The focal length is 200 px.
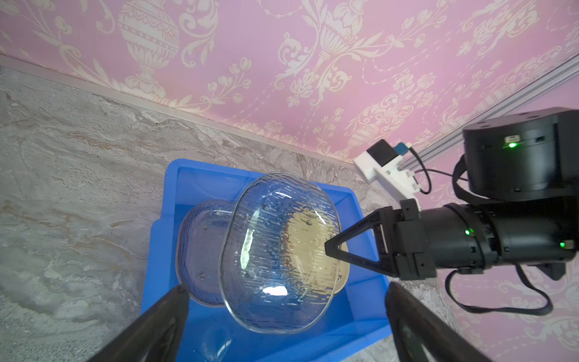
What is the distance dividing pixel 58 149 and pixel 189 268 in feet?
0.766

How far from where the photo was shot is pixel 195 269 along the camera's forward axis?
27.6cm

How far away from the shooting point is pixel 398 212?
21.3 centimetres

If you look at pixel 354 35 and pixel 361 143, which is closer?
pixel 354 35

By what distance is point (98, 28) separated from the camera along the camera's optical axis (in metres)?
0.306

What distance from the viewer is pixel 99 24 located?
0.303m

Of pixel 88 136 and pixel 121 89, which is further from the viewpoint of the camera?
pixel 121 89

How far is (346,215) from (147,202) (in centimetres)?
36.9

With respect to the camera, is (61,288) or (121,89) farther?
(121,89)

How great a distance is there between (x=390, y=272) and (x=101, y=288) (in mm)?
319

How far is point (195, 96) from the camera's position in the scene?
0.425 meters

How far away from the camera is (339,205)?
0.465 m

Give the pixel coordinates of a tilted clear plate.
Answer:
[278,251]

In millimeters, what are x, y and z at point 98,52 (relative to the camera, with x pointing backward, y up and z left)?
(-331, 192, 309)

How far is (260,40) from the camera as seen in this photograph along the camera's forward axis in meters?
0.360

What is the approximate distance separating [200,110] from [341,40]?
322mm

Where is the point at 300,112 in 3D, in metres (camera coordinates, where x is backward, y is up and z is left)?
(-0.510, 0.153, -0.032)

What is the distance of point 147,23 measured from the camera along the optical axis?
312 mm
